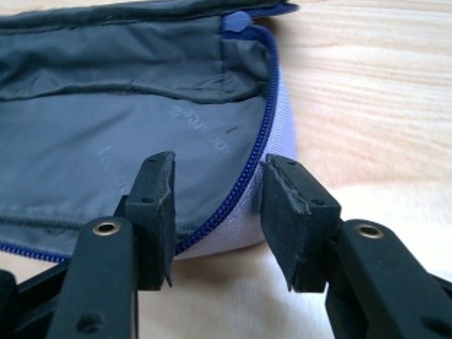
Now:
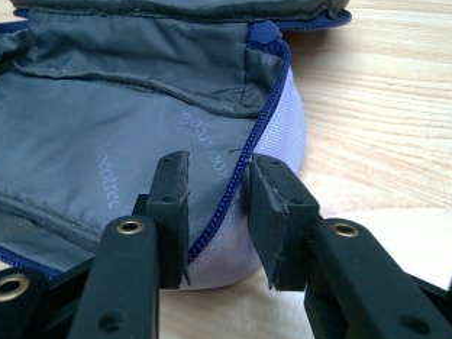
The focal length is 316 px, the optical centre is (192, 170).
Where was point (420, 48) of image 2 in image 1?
[420, 43]
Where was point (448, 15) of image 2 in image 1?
[445, 14]
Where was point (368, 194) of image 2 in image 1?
[372, 169]
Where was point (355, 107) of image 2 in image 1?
[358, 94]
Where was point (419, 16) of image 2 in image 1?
[418, 15]
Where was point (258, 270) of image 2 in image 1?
hidden
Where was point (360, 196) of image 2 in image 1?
[363, 171]
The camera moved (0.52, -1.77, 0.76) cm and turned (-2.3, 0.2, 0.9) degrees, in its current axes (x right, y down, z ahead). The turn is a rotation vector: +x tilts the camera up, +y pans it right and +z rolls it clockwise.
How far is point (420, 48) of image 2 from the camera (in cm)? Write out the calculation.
In image 1: (420, 43)
Lens distortion: small
Without the rotation = (420, 43) rotated by (2.3, -0.2, -0.9) degrees = (420, 25)
Shift in y = 25 - 48 = -23 px
Pixels from centre = 25 - 170 = -145 px
Depth = (focal length * move down - pixels from centre * move ahead) / shift = (316 * (-1.77) - (-145) * 0.76) / (-23) = (-559.32 - (-110.2)) / (-23) = -449.12 / (-23) = 19.5 cm
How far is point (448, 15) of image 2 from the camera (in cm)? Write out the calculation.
In image 1: (445, 14)
Lens distortion: small
Without the rotation = (445, 14) rotated by (2.3, -0.2, -0.9) degrees = (446, -6)
Shift in y = -6 - 15 = -21 px
Pixels from centre = -6 - 170 = -176 px
Depth = (focal length * move down - pixels from centre * move ahead) / shift = (316 * (-1.77) - (-176) * 0.76) / (-21) = (-559.32 - (-133.76)) / (-21) = -425.56 / (-21) = 20.3 cm
